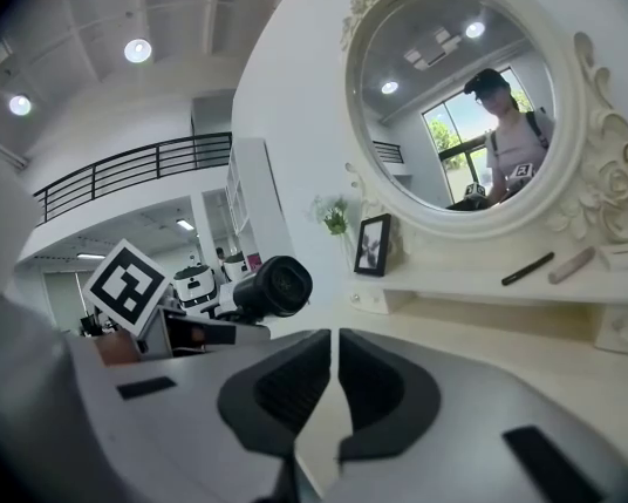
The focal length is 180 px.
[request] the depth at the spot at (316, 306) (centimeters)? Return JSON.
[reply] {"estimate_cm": 58.9}
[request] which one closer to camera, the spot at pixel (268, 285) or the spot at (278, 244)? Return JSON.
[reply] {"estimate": "spot at pixel (268, 285)"}
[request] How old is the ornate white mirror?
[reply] The photo can't show its age
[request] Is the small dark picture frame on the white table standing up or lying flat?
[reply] Standing up
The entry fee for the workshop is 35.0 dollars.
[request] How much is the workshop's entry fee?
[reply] 35.0 dollars
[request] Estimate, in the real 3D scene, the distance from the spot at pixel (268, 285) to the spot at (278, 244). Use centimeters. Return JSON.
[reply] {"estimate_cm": 116.2}
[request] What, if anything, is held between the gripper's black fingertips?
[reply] Nothing
